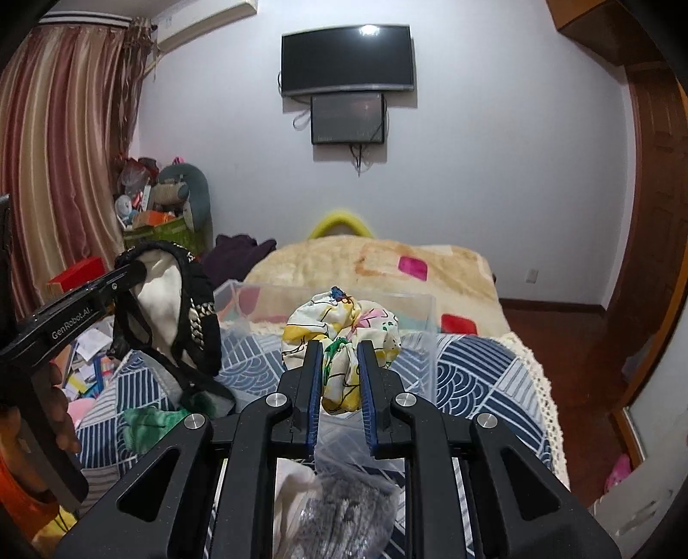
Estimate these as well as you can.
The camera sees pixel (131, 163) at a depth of 54 in.
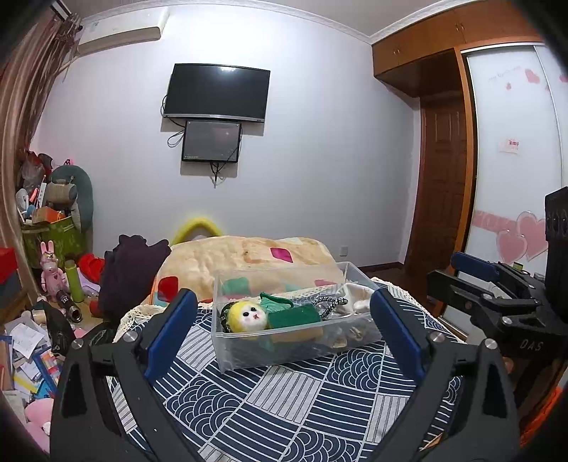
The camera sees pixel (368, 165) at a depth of 74 in.
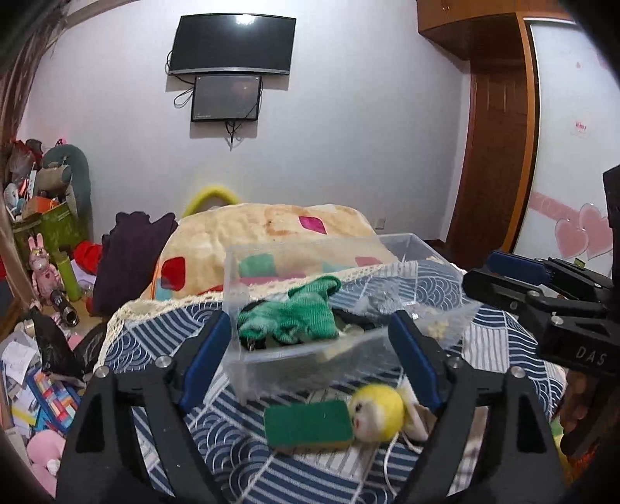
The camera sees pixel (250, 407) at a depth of 7 in.
